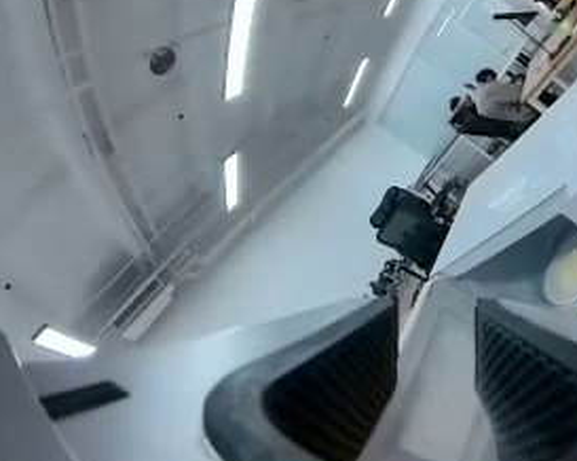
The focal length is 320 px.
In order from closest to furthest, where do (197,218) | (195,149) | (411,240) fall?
(411,240) < (195,149) < (197,218)

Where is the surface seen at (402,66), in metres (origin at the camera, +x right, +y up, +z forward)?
(1.901, 2.983, 5.087)

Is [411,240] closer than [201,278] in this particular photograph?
Yes

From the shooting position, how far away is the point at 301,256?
5.603 metres

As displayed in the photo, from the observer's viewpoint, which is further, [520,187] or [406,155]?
[406,155]

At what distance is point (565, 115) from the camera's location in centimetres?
32.5

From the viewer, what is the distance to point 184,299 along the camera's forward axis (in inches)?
211.26

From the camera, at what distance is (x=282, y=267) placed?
18.202 feet

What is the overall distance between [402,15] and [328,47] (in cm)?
143.0

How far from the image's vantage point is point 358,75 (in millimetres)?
5522

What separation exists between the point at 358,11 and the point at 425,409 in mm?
5944

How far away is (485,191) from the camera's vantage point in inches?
20.81

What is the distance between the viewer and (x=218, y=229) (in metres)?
5.473

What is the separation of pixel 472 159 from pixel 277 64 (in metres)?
3.428

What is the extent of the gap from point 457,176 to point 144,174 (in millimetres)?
4616

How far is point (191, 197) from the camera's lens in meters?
5.324

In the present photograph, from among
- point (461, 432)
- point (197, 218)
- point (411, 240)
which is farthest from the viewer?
point (197, 218)

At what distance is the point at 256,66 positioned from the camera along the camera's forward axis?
13.633 ft

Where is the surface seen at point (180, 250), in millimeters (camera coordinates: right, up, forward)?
(-1531, -305, 4971)

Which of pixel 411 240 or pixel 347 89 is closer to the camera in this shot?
pixel 411 240

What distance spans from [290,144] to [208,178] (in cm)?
167.5

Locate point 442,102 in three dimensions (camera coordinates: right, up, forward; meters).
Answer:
(2.707, 2.332, 5.066)

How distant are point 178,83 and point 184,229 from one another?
2.371 m
